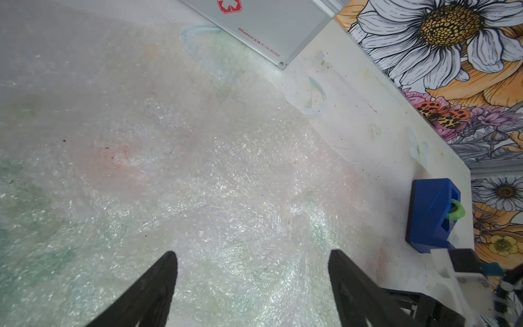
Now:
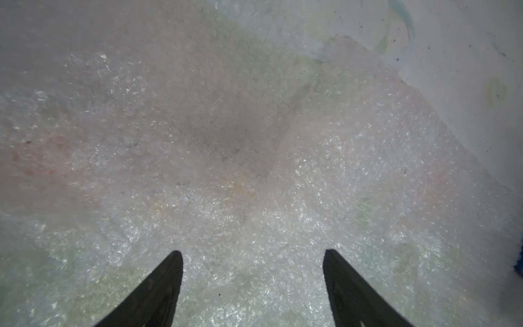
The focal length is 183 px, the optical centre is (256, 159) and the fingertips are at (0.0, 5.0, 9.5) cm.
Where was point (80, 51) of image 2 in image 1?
[145, 98]
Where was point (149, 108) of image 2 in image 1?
[180, 131]
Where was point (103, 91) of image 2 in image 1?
[155, 121]
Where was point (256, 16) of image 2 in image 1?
[241, 85]
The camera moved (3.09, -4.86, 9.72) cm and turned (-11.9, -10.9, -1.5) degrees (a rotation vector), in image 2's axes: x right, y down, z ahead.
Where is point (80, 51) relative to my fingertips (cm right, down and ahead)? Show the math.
In image 1: (145, 98)
Lens distortion: small
Corrected for the turn = (145, 98) rotated by (11.9, 10.9, 1.5) degrees = (183, 58)
Parallax in x = 183 - 80 = 103 px
Pixels from centre = 183 - 256 = -73 px
Depth = (focal length * move right - pixels from centre * move ahead) / parallax = (183 * 3.09 - (-73) * 9.72) / 103 = (565.47 - (-709.56)) / 103 = 1275.03 / 103 = 12.4 cm
Right of the camera ≈ -12.0 cm
Down from the camera ≈ -6.9 cm
Offset = (right, down, depth) - fingertips = (-12.0, -6.9, 12.4) - (0.0, 5.0, 9.5) = (-12.0, -11.9, 2.9) cm
Between the fingers? no
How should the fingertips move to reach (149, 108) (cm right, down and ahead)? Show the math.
In image 1: (180, 131)
Lens distortion: small
Corrected for the turn = (180, 131) rotated by (11.9, 10.9, 1.5) degrees = (217, 91)
Parallax in x = 217 - 149 = 68 px
Pixels from centre = 217 - 256 = -39 px
Depth = (focal length * move right - pixels from centre * move ahead) / parallax = (183 * 3.09 - (-39) * 9.72) / 68 = (565.47 - (-379.08)) / 68 = 944.55 / 68 = 13.9 cm
Right of the camera ≈ -8.1 cm
Down from the camera ≈ -3.6 cm
Offset = (right, down, depth) - fingertips = (-8.1, -3.6, 13.9) - (0.0, 5.0, 9.5) = (-8.1, -8.6, 4.4) cm
Between the fingers? no
